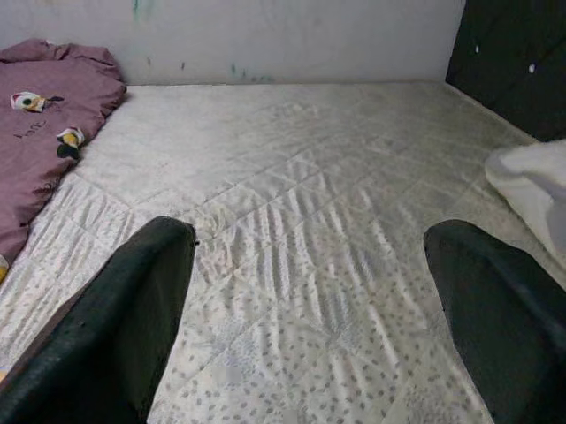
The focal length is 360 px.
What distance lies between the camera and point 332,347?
18.69 inches

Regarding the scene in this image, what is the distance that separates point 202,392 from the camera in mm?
426

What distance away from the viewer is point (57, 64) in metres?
1.19

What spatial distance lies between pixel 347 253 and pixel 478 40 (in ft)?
3.39

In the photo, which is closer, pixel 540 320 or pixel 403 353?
pixel 540 320

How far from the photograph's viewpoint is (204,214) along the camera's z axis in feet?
2.32

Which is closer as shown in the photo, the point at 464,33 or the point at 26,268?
the point at 26,268

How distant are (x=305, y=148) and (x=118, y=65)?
32.83 inches

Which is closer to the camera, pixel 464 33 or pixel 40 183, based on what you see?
pixel 40 183

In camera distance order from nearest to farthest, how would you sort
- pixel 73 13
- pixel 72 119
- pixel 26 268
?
pixel 26 268 → pixel 72 119 → pixel 73 13

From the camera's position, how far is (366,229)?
0.68m

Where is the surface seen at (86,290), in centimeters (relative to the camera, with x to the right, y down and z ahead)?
(-3.5, 1.5, 6.5)

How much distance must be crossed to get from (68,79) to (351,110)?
0.91 m

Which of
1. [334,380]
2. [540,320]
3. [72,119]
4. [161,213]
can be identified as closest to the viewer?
[540,320]

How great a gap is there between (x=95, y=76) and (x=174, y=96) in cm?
24.8

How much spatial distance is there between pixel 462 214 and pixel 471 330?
0.72m

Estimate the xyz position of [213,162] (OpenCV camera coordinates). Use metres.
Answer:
(-0.168, -0.112, 0.875)

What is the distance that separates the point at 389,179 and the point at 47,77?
3.610 feet

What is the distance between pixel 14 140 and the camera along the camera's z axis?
35.54 inches

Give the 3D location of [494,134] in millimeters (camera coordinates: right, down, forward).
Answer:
(611, -215, 1034)

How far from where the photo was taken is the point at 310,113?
3.733 ft

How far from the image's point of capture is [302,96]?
1264 mm

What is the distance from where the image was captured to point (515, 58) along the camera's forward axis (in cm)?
105.9
